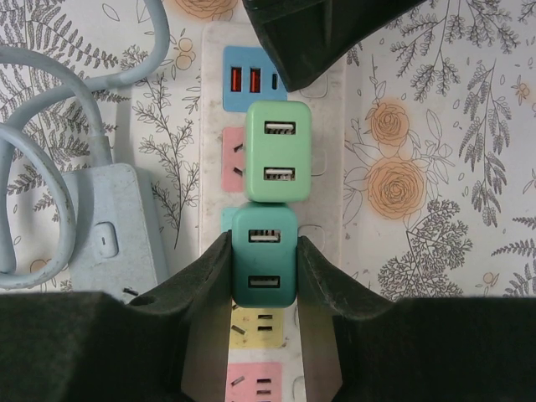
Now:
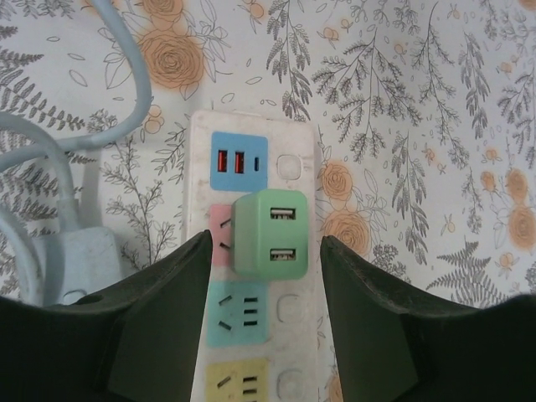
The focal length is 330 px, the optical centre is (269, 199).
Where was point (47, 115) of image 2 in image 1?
[84, 53]
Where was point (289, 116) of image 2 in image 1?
hidden
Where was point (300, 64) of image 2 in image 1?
out of view
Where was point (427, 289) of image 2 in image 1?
[492, 255]
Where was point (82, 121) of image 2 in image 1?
[115, 58]
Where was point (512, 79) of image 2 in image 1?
out of view
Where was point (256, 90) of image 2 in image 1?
hidden
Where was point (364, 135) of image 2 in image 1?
[432, 67]
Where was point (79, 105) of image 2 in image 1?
[113, 41]
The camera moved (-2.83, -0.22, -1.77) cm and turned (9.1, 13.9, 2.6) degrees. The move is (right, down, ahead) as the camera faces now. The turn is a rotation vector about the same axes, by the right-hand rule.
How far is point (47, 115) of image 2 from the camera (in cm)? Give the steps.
Same point in image 1: (84, 53)
Lens distortion: small
Corrected for the turn = (84, 53) rotated by (-9.1, -13.9, -2.6) degrees = (-31, 102)
Parallax in x = -31 - 47 = -78 px
Pixels from centre = -31 - 269 = -300 px
Depth = (focal length * move right - pixels from centre * move ahead) / parallax = (330 * (-2.83) - (-300) * (-1.77)) / (-78) = (-933.9 - 531) / (-78) = -1464.9 / (-78) = 18.8 cm
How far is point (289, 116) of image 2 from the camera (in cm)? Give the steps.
Same point in image 1: hidden, so can't triangulate
Depth by eye: about 24.1 cm
